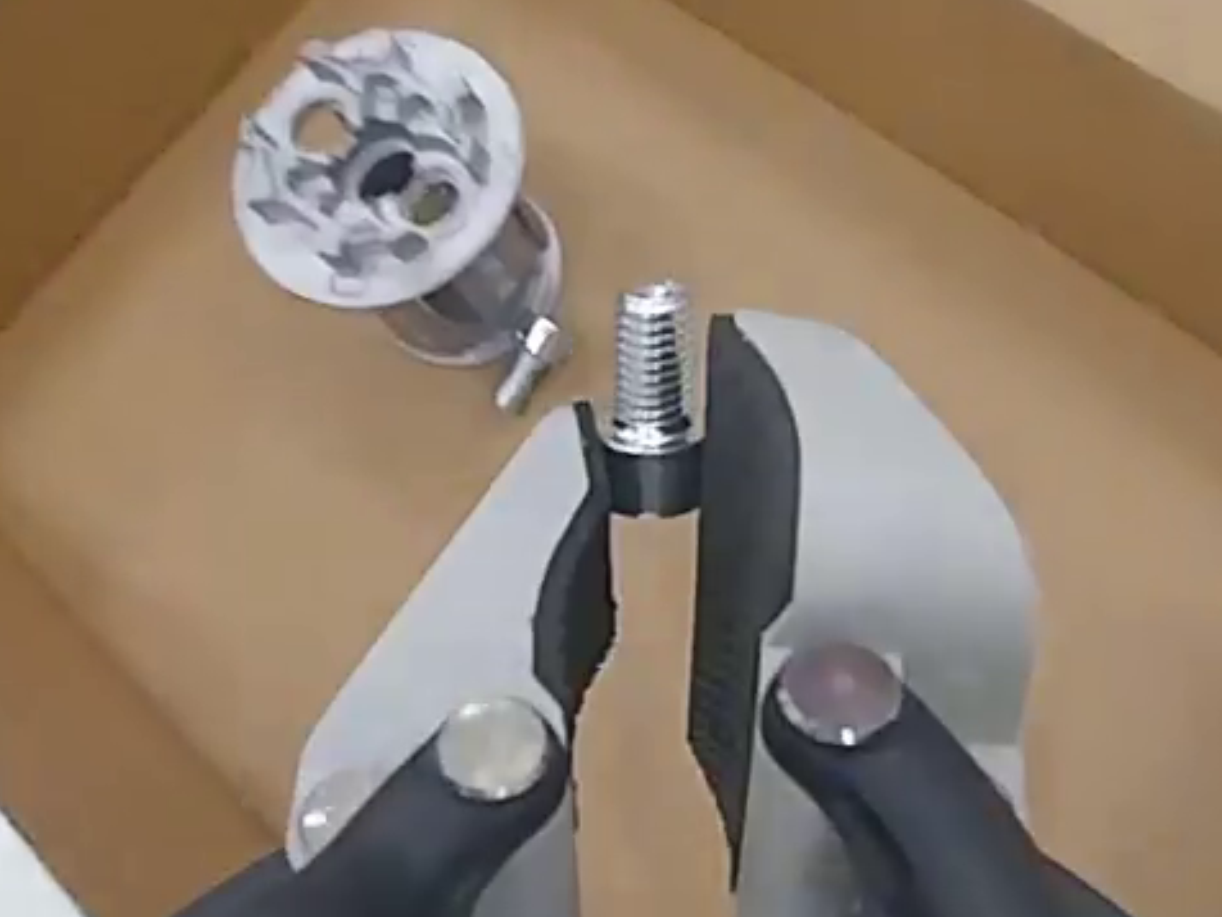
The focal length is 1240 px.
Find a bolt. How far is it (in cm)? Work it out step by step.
Position in the image: (650, 401)
Edge pixels: (653, 283), (653, 517)
Apparent size = 517 - 283 = 234 px
Actual size ≈ 2.2 cm
Distance = focal length · actual size / apparent size = 1240 · 2.2 / 234 = 11.7 cm
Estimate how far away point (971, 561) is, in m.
0.096
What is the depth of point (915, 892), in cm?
7.6
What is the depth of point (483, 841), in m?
0.080
